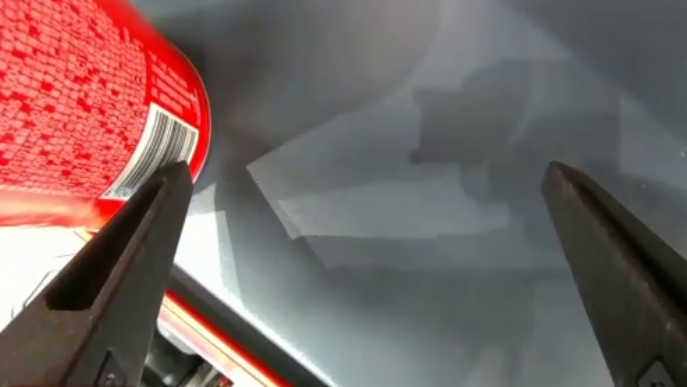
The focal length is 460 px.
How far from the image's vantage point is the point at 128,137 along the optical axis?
0.359 ft

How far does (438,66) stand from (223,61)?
0.072 meters

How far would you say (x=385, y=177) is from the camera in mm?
151

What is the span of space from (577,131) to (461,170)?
4.1 cm

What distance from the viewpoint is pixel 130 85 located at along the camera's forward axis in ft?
0.341

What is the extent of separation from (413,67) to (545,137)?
49 mm

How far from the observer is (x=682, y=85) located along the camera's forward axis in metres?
0.156

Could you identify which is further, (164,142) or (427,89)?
(427,89)

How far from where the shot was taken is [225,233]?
0.489 ft

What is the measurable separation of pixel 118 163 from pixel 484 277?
0.113 m

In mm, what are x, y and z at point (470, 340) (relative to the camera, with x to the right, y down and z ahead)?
(41, 47, 148)

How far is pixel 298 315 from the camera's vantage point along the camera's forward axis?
0.148m

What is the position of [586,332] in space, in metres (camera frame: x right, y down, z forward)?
(0.078, 0.045, 0.149)

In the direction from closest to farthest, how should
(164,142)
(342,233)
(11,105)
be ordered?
(11,105) → (164,142) → (342,233)

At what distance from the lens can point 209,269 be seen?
150 mm

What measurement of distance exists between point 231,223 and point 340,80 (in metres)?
0.060

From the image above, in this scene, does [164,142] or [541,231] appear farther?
[541,231]

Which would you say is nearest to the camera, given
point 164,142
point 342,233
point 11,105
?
point 11,105

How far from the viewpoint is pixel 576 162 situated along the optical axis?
6.02 inches

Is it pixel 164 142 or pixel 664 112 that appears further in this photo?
pixel 664 112

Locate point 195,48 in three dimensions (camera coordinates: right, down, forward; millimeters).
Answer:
(-50, -49, 153)

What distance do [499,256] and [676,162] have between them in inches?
2.63

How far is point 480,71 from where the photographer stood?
0.155 metres
